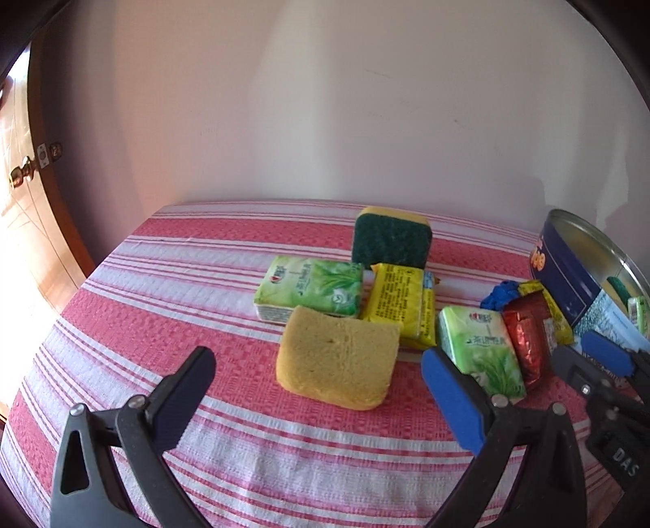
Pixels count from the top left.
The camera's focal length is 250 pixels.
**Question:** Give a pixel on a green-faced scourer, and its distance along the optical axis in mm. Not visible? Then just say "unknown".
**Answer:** <392, 243>, 201 mm

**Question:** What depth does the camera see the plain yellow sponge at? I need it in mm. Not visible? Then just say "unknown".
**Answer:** 129 mm

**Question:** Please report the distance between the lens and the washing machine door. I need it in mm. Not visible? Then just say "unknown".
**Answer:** unknown

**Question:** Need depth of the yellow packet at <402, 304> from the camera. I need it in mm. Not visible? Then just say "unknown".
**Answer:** 165 mm

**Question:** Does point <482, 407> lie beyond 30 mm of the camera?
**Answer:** yes

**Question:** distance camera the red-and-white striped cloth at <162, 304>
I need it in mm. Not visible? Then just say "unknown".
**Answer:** 196 mm

